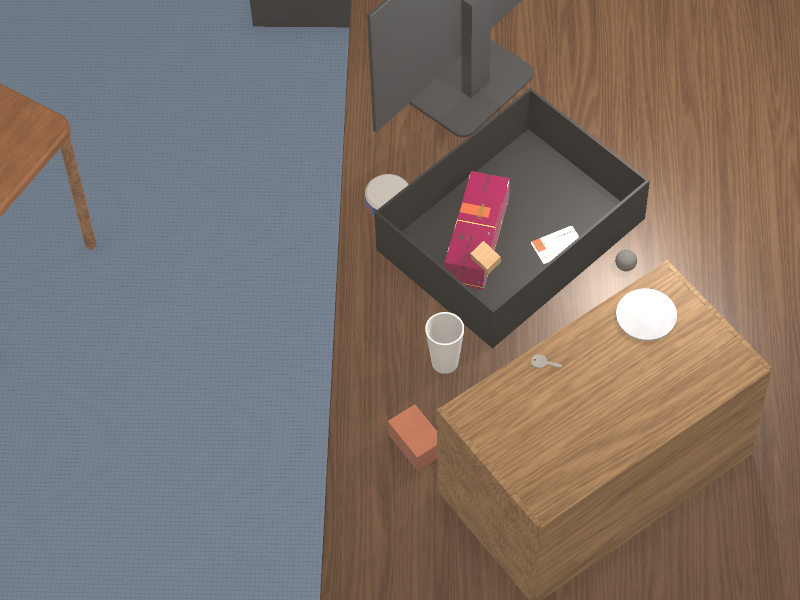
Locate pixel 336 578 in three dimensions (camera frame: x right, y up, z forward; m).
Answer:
(-0.106, -0.466, 3.665)

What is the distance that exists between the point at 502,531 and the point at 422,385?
0.40 m

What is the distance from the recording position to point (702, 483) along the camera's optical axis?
372.4 cm

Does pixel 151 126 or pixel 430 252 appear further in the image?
pixel 151 126

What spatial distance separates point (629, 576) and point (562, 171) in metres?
0.84

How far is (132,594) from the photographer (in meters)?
4.69

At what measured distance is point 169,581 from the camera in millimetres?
4706

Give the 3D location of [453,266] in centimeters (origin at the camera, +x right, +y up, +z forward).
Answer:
(9.6, 6.0, 392.5)

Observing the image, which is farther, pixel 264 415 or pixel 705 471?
pixel 264 415

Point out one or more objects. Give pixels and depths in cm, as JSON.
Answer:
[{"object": "block", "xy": [414, 436], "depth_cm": 375.3}, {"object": "coaster", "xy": [646, 314], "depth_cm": 359.8}]

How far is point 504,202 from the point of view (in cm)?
401.2

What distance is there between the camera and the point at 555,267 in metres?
3.88

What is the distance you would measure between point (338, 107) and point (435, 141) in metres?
1.27

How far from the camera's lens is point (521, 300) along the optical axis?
386.0 centimetres

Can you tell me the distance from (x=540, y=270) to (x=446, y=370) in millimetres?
242

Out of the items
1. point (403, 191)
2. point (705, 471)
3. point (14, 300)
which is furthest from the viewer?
point (14, 300)

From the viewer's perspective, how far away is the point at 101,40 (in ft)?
18.12

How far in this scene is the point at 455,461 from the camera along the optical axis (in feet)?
11.73
